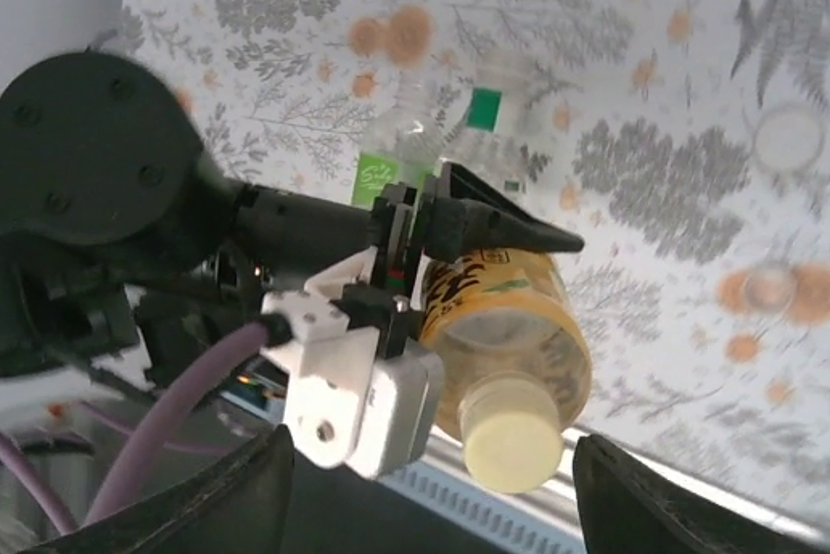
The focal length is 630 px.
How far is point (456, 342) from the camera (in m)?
0.211
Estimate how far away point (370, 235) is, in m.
0.239
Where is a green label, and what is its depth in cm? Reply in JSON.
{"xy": [484, 107], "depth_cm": 44.4}
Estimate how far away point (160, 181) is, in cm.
18.3
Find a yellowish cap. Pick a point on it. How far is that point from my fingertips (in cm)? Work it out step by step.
Where the fingertips would meet: pixel (431, 443), depth ≈ 14.9 cm
Yellowish cap: pixel (512, 440), depth ≈ 18.1 cm
Forward = object depth - fingertip depth = 18.1 - 14.9 = 3.2 cm
Right of the fingertips ≈ 2.3 cm
Down from the fingertips ≈ 0.3 cm
Total distance = √(forward² + right² + down²) = √(3.2² + 2.3² + 0.3²) = 4.0 cm
